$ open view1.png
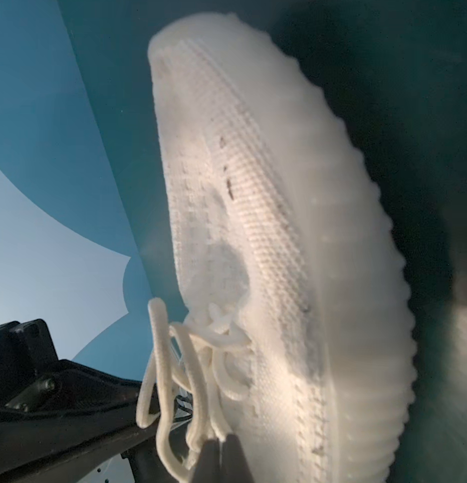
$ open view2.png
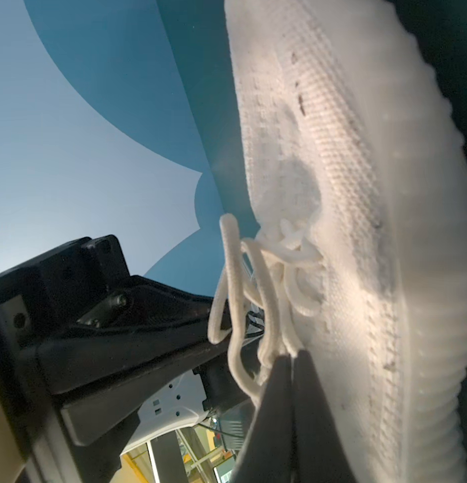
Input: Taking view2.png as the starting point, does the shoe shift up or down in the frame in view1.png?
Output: down
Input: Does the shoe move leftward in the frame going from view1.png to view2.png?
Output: no
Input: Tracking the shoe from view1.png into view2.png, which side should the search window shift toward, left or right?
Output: right
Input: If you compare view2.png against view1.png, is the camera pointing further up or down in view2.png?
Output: down
